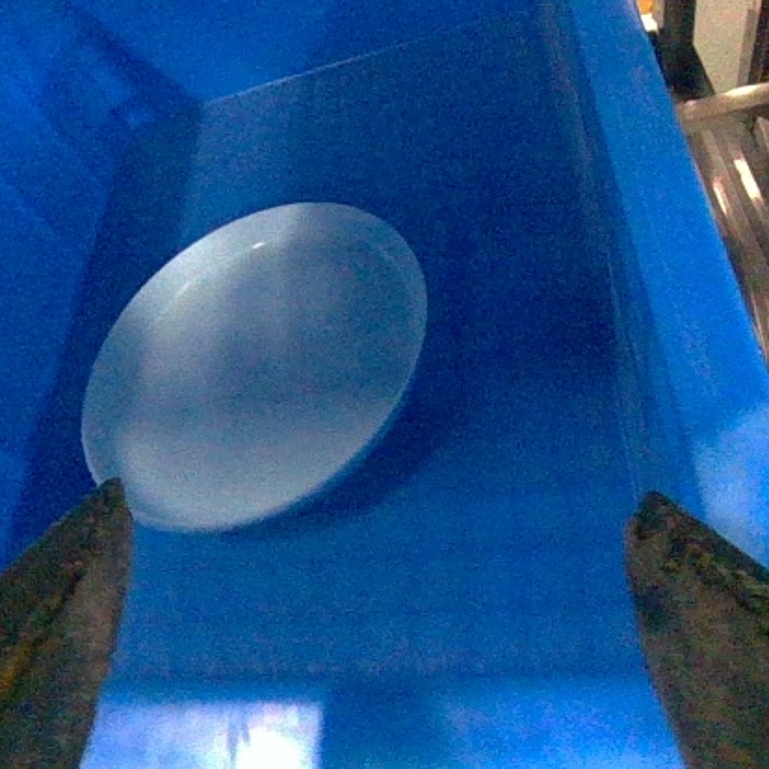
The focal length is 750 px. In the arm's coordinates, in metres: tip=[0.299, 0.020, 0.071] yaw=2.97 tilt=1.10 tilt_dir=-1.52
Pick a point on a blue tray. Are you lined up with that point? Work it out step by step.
Blue tray: at (500, 361)
Going straight down, the gripper lands at: (555, 676)
Offset right in the image ≈ -0.007 m
Offset up in the image ≈ 0.132 m
Image right, in the arm's axes = (cos(yaw), sin(yaw)) = (cos(2.97), sin(2.97)) = (-0.985, 0.171)
Image up, in the arm's axes = (-sin(yaw), cos(yaw)) = (-0.171, -0.985)
Move = offset right × image right + offset up × image up = -0.007 × (-0.985, 0.171) + 0.132 × (-0.171, -0.985) = (-0.016, -0.131) m
Goal = tip + move = (0.299, 0.020) + (-0.016, -0.131) = (0.283, -0.111) m
Distance to move = √((-0.016)² + (-0.131)²) = 0.132 m
Lined up (within 0.02 m)? 0.132 ≥ 0.02, so no
